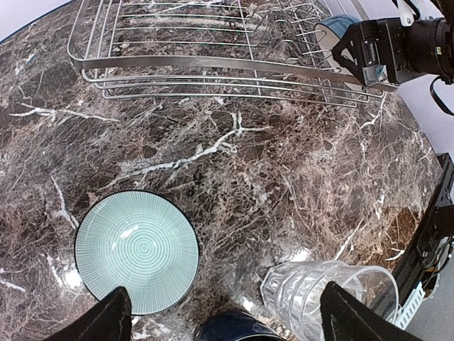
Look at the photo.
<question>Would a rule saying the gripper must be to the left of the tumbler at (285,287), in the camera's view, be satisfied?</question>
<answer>Yes</answer>
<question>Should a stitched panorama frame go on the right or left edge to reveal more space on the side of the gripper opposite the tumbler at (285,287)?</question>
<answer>Left</answer>
